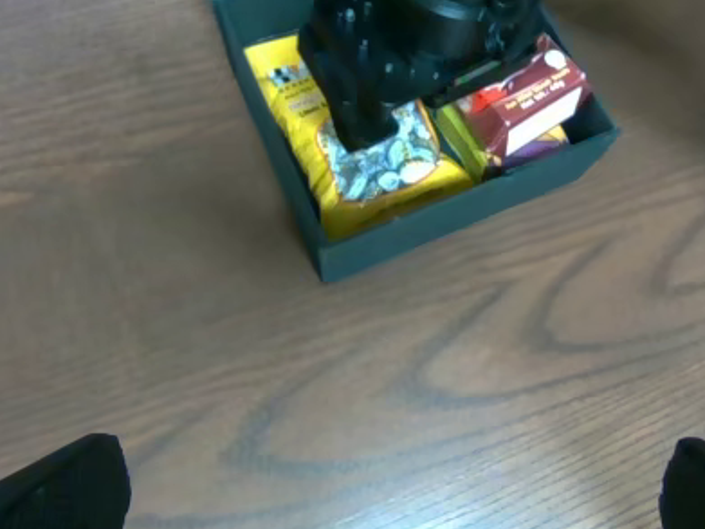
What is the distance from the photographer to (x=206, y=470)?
371mm

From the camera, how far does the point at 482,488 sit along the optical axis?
0.37 m

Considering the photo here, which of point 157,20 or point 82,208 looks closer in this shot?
point 82,208

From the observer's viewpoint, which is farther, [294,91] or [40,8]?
[40,8]

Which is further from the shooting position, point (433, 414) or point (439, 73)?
point (433, 414)

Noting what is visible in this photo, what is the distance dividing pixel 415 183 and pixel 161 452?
0.770 feet

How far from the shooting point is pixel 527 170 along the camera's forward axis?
1.154 ft

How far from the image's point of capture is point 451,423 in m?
0.38

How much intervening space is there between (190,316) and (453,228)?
0.612 feet

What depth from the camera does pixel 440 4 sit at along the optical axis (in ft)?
0.78

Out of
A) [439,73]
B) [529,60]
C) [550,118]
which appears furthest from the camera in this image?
[550,118]

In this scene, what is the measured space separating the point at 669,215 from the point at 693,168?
4.5 cm

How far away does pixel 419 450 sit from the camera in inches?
14.71

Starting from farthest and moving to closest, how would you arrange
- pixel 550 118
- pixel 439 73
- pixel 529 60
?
pixel 550 118 → pixel 529 60 → pixel 439 73

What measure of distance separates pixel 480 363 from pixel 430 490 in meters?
0.09

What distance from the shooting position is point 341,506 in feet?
1.20

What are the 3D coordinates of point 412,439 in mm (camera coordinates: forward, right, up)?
(375, 39, -112)

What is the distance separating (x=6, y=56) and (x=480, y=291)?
1.278ft

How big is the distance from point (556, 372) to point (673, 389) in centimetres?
8.2

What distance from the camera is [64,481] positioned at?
0.267 feet

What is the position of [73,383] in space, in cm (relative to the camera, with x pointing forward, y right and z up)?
(38.6, -17.8, -7.6)

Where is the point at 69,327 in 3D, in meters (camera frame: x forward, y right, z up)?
(0.395, -0.185, -0.041)

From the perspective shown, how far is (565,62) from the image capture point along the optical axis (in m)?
0.34
